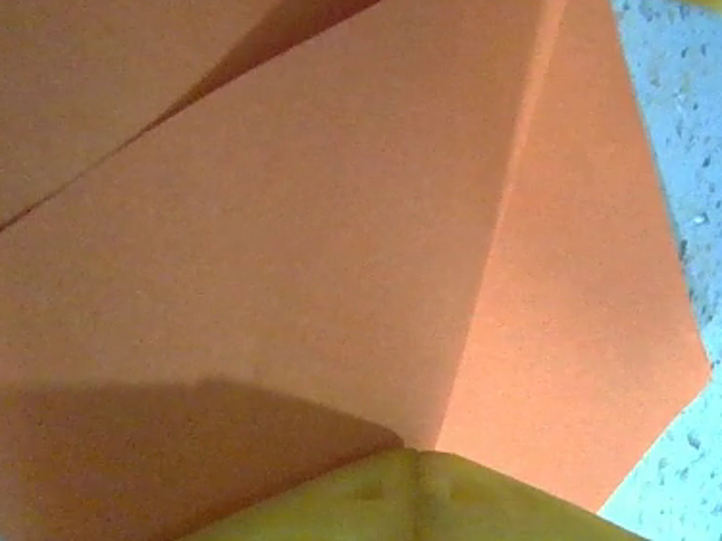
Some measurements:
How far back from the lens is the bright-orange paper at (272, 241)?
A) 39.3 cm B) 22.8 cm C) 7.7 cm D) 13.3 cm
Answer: C)
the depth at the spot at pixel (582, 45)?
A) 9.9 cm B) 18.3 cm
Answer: A)
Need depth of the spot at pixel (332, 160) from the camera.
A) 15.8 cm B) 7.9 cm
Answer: B)
